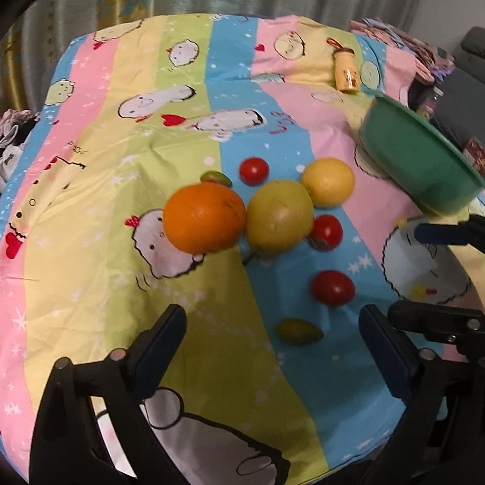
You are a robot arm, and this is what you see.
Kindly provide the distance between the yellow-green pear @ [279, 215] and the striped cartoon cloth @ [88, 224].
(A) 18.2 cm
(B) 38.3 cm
A
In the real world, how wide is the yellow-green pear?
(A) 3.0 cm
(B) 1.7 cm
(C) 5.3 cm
C
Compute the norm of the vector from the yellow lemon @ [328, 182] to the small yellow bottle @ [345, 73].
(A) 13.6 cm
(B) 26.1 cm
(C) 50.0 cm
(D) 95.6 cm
C
